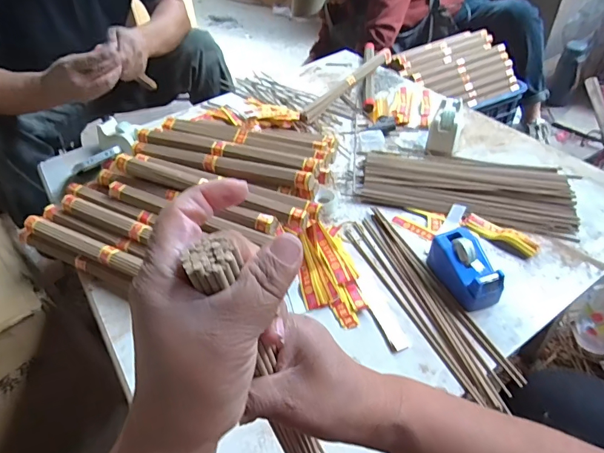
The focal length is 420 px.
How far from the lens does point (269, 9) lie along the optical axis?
256.7 cm

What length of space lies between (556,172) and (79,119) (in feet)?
3.60

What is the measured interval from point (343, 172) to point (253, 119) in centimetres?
21.1

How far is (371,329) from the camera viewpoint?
51.6 cm

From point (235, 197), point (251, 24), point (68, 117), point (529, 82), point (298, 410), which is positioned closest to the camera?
point (235, 197)

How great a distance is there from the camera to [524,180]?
684mm

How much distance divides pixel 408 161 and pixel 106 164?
0.52m

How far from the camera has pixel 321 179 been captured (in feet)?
2.09

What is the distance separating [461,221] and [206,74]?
807 mm

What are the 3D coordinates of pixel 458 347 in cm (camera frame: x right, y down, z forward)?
(18.4, 14.3, 49.1)

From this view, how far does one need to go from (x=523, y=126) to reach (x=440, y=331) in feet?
3.74

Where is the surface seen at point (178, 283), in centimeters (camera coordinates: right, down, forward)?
(-5.3, 2.4, 17.5)

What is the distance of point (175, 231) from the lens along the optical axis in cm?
18.6

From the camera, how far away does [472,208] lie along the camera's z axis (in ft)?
2.10

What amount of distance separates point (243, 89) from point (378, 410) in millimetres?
877

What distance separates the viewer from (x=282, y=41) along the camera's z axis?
224.5cm

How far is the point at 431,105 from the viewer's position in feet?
2.91

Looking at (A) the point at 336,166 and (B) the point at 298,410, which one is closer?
(B) the point at 298,410

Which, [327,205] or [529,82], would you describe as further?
[529,82]

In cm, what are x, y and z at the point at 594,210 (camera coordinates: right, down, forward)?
(43.5, -2.4, 62.8)

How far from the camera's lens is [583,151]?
4.513ft

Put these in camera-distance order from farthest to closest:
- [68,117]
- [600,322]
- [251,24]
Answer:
[251,24], [68,117], [600,322]

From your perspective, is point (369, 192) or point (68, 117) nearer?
point (369, 192)
